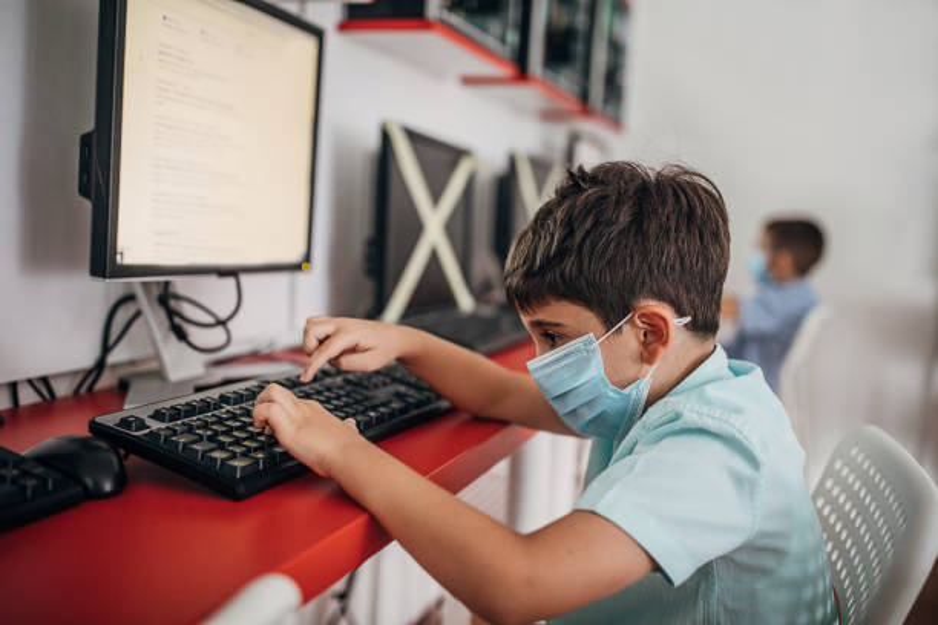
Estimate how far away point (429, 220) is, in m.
1.248
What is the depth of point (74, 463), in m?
0.506
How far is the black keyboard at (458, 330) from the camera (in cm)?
124.4
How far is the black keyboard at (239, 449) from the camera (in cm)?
56.3
